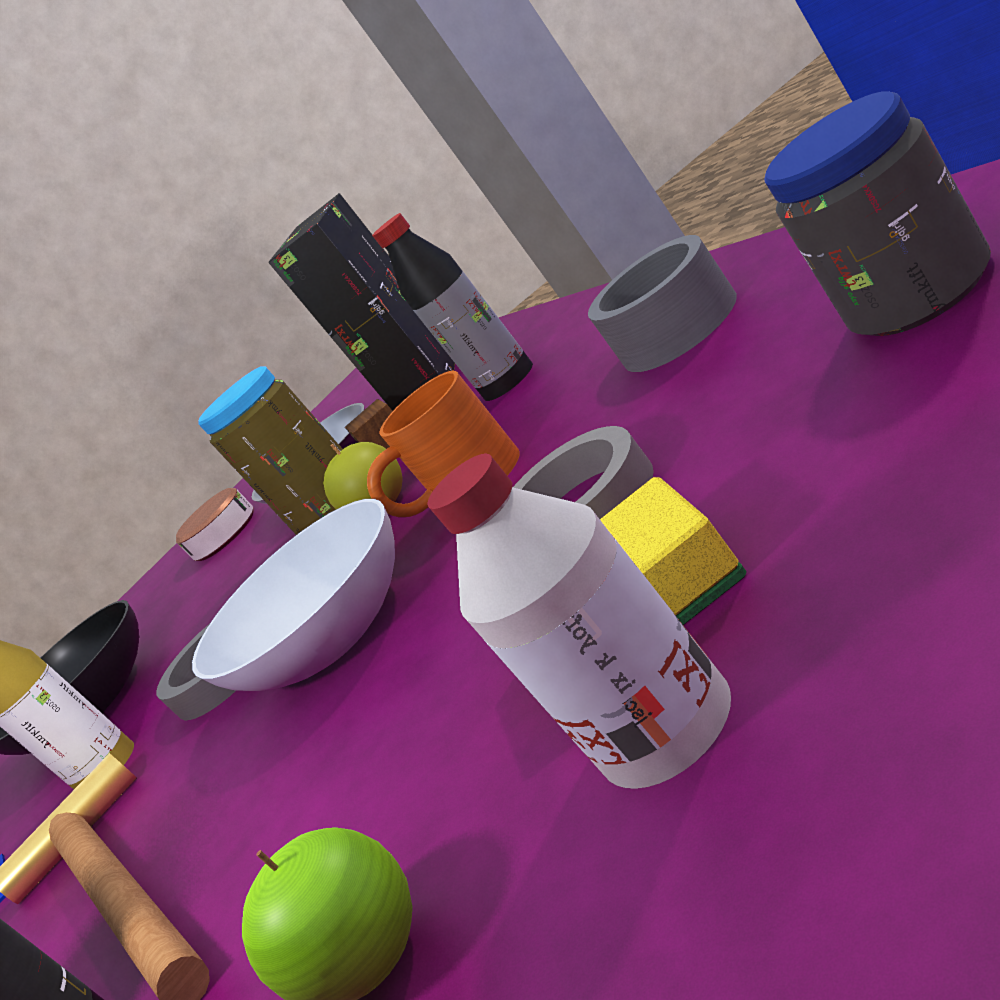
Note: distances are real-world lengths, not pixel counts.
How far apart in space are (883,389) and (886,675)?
202 mm

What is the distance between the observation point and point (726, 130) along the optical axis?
3.848 m

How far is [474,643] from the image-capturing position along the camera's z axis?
0.618 m

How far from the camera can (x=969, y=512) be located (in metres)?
0.434

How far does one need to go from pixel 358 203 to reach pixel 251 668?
3.155 m

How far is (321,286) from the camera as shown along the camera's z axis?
101.0cm

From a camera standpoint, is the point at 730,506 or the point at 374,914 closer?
the point at 374,914

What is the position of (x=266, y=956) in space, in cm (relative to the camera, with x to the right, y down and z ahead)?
(-8.9, 17.4, 41.5)

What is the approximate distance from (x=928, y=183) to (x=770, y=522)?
0.190 m

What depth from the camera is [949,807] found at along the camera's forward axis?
13.16 inches

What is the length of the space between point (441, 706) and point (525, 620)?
20.8 cm

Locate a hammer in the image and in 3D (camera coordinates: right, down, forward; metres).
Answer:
(107,884), at (-0.222, 0.218, 0.617)

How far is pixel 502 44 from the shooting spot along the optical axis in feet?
6.796

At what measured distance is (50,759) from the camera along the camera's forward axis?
0.811m

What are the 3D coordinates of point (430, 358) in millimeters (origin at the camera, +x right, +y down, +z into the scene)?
(-67, -137, 1057)

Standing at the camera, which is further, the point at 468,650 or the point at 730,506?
the point at 468,650

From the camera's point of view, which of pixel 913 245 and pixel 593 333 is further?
pixel 593 333

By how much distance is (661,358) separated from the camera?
760 millimetres
